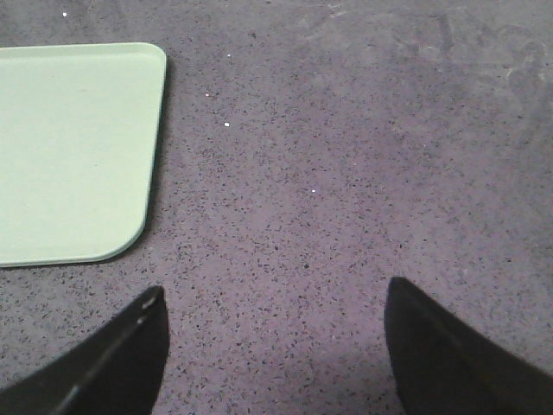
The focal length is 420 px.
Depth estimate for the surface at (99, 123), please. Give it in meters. around 0.401 m
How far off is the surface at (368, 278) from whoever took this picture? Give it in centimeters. around 30.4 cm
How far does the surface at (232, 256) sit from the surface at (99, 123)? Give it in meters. around 0.194 m
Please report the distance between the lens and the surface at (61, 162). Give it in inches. around 14.6 in
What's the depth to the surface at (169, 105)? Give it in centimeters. around 42.1 cm
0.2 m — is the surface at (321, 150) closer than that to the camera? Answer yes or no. no
